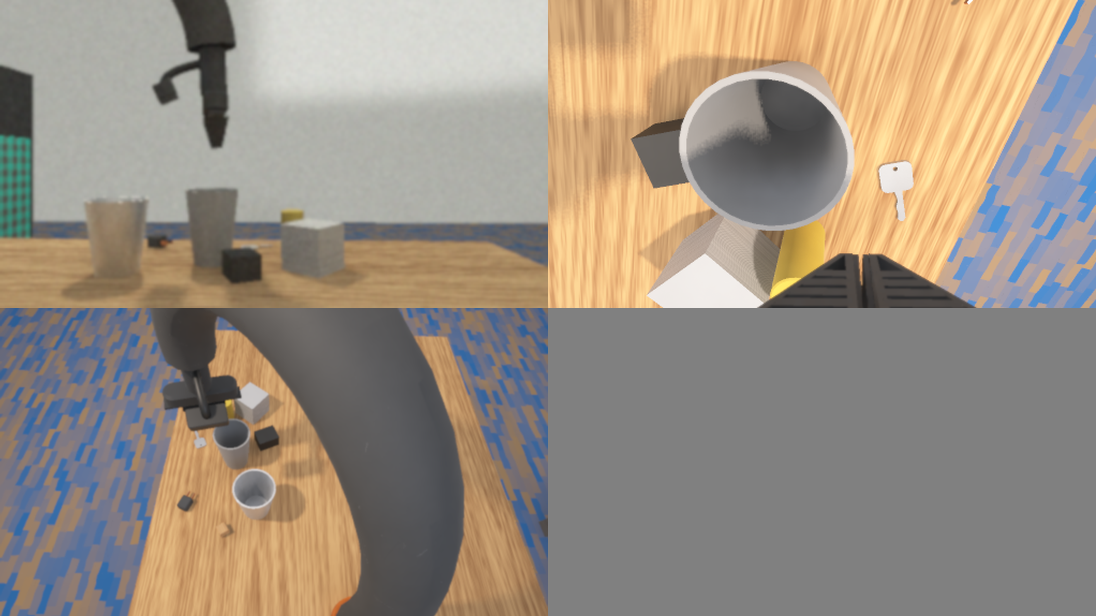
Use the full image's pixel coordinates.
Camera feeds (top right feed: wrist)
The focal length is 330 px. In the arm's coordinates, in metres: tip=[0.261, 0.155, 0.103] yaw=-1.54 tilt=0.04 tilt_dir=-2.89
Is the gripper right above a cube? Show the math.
Cube: pixel (717, 276)
Spot straight below the gripper: (850, 176)
Error right in the image ≈ -0.089 m
Error up in the image ≈ -0.104 m
Image right, in the arm's axes = (cos(yaw), sin(yaw)) = (cos(-1.54), sin(-1.54)) = (0.031, -1.000)
Image up, in the arm's axes = (-sin(yaw), cos(yaw)) = (1.000, 0.031)
Move = error right × image right + error up × image up = -0.089 × (0.031, -1.000) + (-0.104) × (1.000, 0.031) = (-0.107, 0.086) m
New position = tip + move = (0.261, 0.155) + (-0.107, 0.086) = (0.154, 0.241) m
Distance to move = √((-0.107)² + 0.086²) = 0.137 m
Lined up (within 0.02 m)? 0.137 ≥ 0.02, so no
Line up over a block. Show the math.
Block: pixel (662, 154)
Spot straight below the gripper: (850, 176)
Error right in the image ≈ -0.127 m
Error up in the image ≈ -0.023 m, after correcting for the viewing angle (in raw pixels, the point is above the landing spot)
Image right, in the arm's axes = (cos(yaw), sin(yaw)) = (cos(-1.54), sin(-1.54)) = (0.031, -1.000)
Image up, in the arm's axes = (-sin(yaw), cos(yaw)) = (1.000, 0.031)
Move = error right × image right + error up × image up = -0.127 × (0.031, -1.000) + (-0.023) × (1.000, 0.031) = (-0.027, 0.126) m
New position = tip + move = (0.261, 0.155) + (-0.027, 0.126) = (0.234, 0.281) m
Distance to move = √((-0.027)² + 0.126²) = 0.129 m
Already lined up (within 0.02 m)? 0.129 ≥ 0.02, so no
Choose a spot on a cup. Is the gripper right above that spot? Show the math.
Cup: pixel (768, 147)
Spot straight below the gripper: (850, 176)
Error right in the image ≈ -0.052 m
Error up in the image ≈ -0.016 m, after correcting for the viewing angle (in raw pixels, the point is above the landing spot)
Image right, in the arm's axes = (cos(yaw), sin(yaw)) = (cos(-1.54), sin(-1.54)) = (0.031, -1.000)
Image up, in the arm's axes = (-sin(yaw), cos(yaw)) = (1.000, 0.031)
Move = error right × image right + error up × image up = -0.052 × (0.031, -1.000) + (-0.016) × (1.000, 0.031) = (-0.018, 0.052) m
New position = tip + move = (0.261, 0.155) + (-0.018, 0.052) = (0.243, 0.207) m
Distance to move = √((-0.018)² + 0.052²) = 0.055 m
Lined up (within 0.02 m)? 0.055 ≥ 0.02, so no
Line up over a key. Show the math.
Key: pixel (897, 182)
Spot straight below the gripper: (850, 176)
Error right in the image ≈ 0.043 m
Error up in the image ≈ -0.059 m
Image right, in the arm's axes = (cos(yaw), sin(yaw)) = (cos(-1.54), sin(-1.54)) = (0.031, -1.000)
Image up, in the arm's axes = (-sin(yaw), cos(yaw)) = (1.000, 0.031)
Move = error right × image right + error up × image up = 0.043 × (0.031, -1.000) + (-0.059) × (1.000, 0.031) = (-0.058, -0.045) m
New position = tip + move = (0.261, 0.155) + (-0.058, -0.045) = (0.203, 0.110) m
Distance to move = √((-0.058)² + (-0.045)²) = 0.073 m
Already lined up (within 0.02 m)? 0.073 ≥ 0.02, so no
